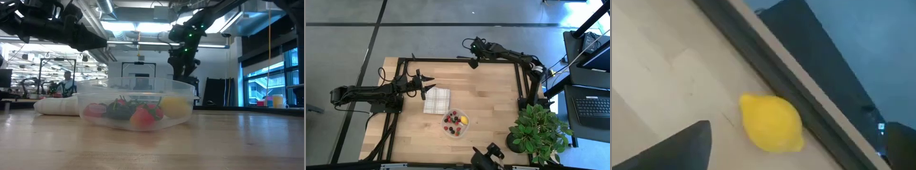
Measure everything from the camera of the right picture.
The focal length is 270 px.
Prompt: What's the small yellow lemon at 771,122's width? I need it in mm.
Response: 46 mm.

Prompt: How far does the camera sit from the black frame rail at 777,83? I need it in mm.
Response: 217 mm.

Prompt: What's the distance between the black frame rail at 777,83 and the small yellow lemon at 771,122? I need it in mm.
Response: 37 mm.

